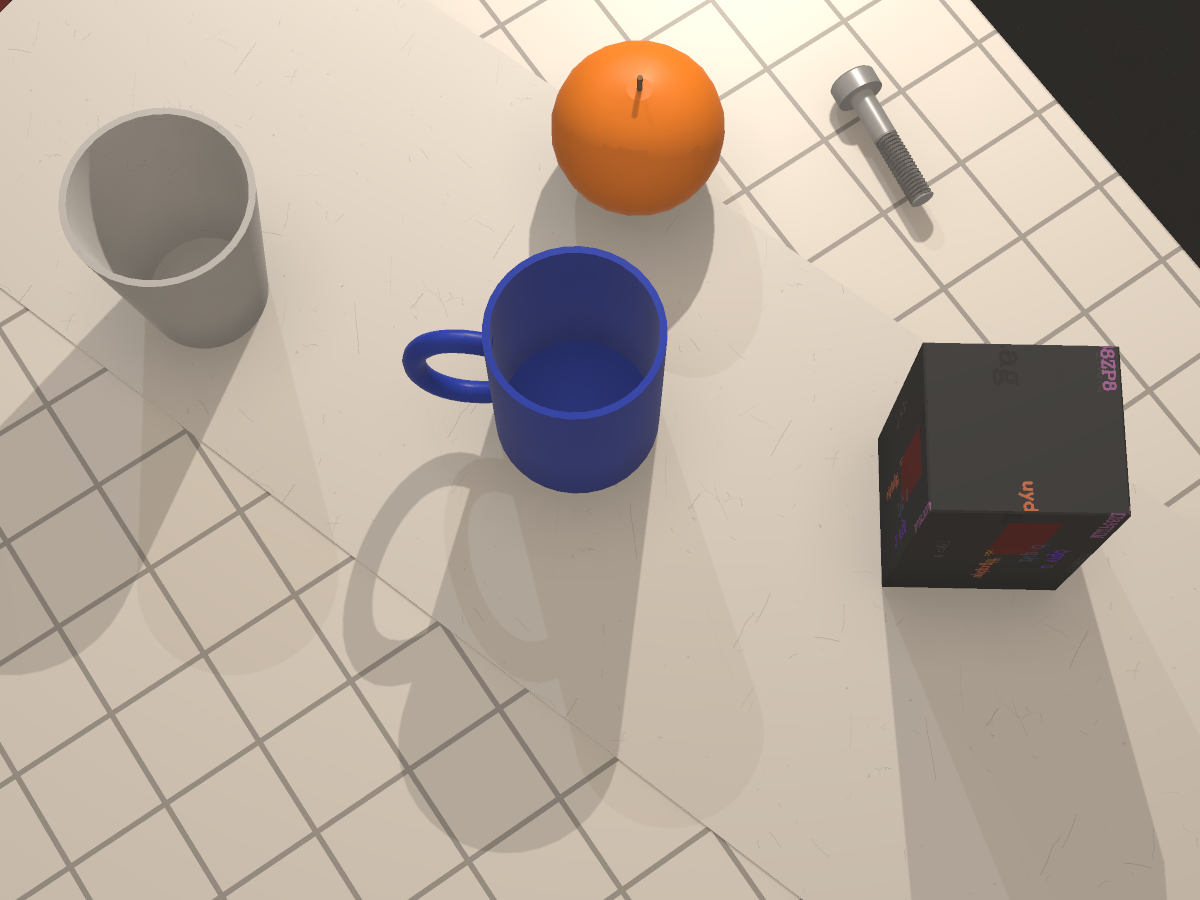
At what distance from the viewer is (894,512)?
0.778 m

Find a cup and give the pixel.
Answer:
[170,223]

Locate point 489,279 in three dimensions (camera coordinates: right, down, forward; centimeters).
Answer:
(-5.2, -8.0, 85.5)

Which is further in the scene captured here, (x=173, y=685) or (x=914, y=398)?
(x=173, y=685)

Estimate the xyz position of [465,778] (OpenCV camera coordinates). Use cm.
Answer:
(-5.8, 14.1, 78.5)

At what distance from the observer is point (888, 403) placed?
837 millimetres

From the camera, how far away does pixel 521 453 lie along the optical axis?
0.796 meters

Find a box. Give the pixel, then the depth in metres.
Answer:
(1002,465), 0.699 metres

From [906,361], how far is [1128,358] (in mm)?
103

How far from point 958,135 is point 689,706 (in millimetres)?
306

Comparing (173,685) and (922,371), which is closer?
(922,371)

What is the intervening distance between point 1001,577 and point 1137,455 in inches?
3.82

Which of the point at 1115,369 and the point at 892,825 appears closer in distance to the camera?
the point at 1115,369

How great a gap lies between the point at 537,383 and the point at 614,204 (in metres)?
0.088

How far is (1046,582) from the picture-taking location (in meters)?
0.796

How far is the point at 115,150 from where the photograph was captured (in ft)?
2.552

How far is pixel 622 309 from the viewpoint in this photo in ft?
2.586

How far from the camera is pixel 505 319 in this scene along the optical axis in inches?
30.35

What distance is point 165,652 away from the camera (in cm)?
80.2
